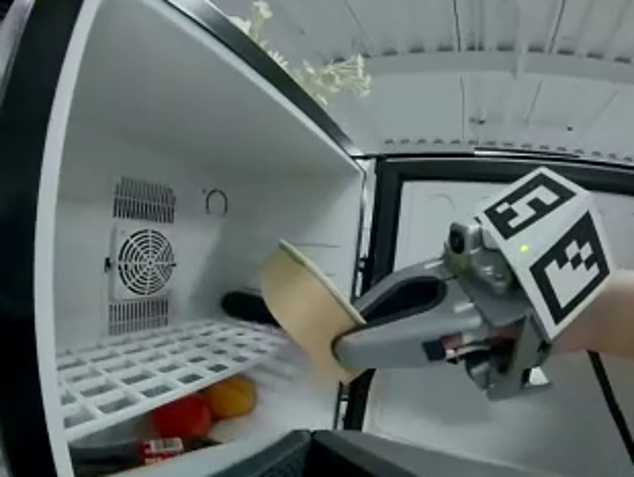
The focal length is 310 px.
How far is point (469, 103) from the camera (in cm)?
279.2
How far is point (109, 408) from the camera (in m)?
0.184
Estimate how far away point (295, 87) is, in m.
0.239
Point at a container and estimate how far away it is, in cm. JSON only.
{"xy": [307, 314], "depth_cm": 21.4}
